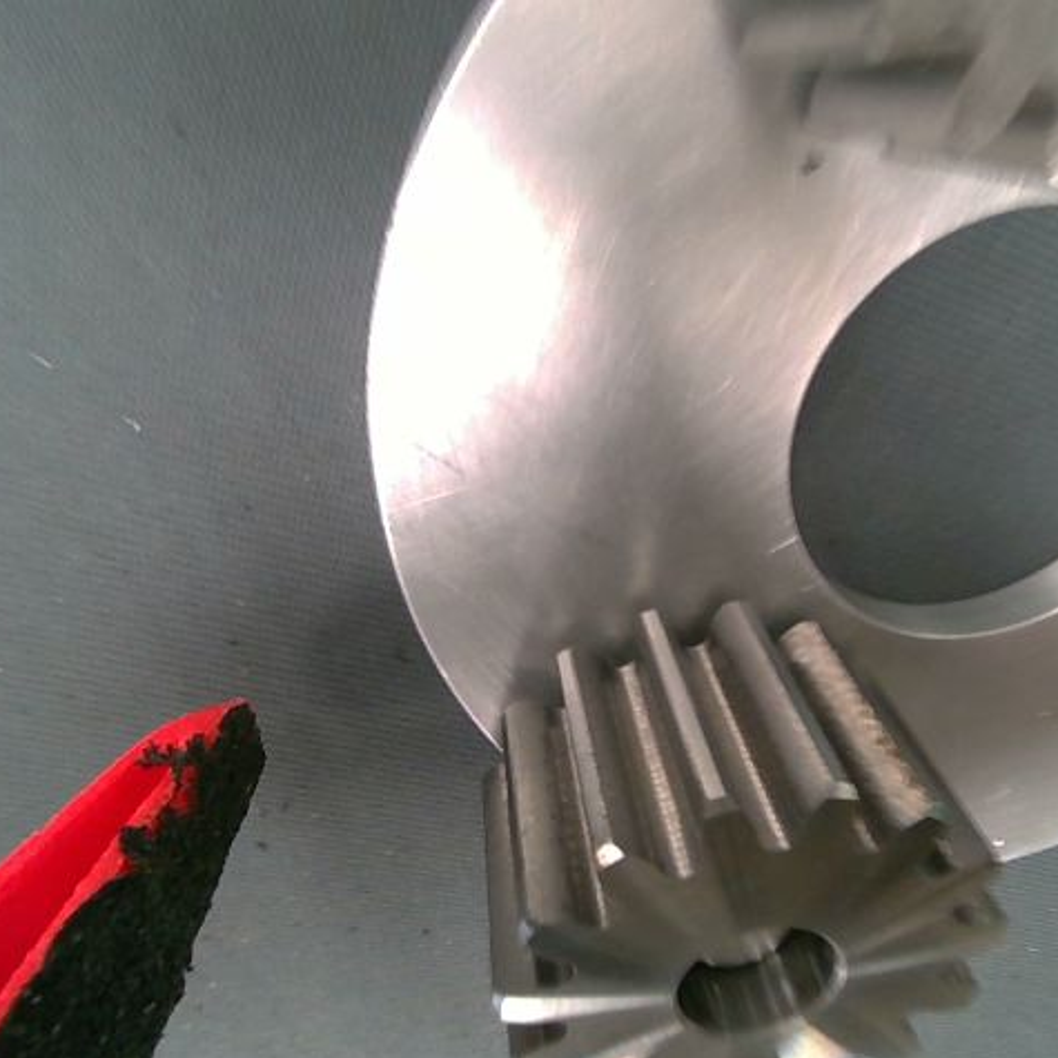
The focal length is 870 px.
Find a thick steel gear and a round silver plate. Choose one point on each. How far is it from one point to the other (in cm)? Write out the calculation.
Thick steel gear: at (740, 878), depth ≈ 7.8 cm
Round silver plate: at (627, 268), depth ≈ 8.3 cm
Offset across the image ≈ 5.7 cm
Depth offset = 8.3 - 7.8 = 0.5 cm
Distance = √(offset across the image² + depth offset²) = √(5.7² + 0.5²) = 5.7 cm
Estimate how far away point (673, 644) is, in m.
0.10
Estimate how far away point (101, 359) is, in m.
0.09
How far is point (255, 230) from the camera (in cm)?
8.3
